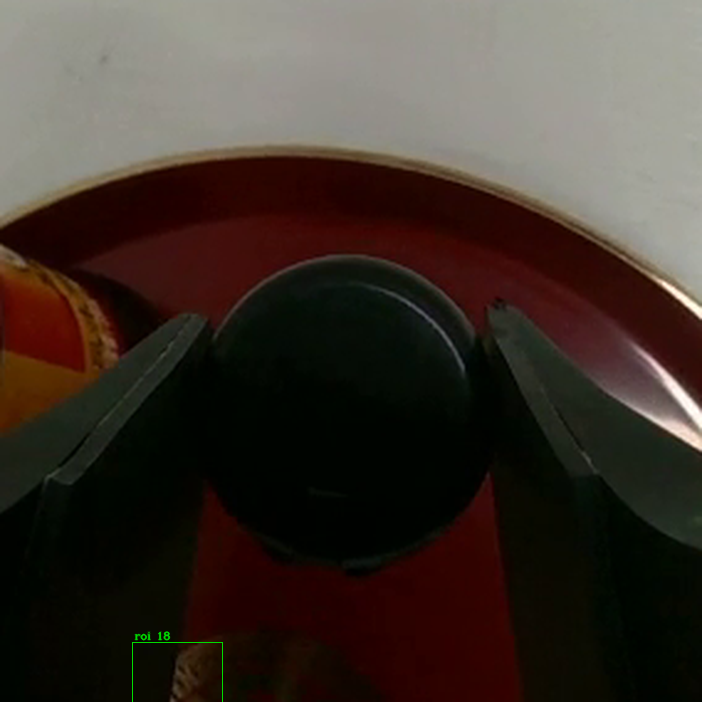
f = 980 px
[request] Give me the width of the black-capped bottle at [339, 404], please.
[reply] 3.8cm.
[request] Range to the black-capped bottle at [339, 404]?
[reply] 13.4cm.
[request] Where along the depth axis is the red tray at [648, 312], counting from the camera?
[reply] 23.0cm.
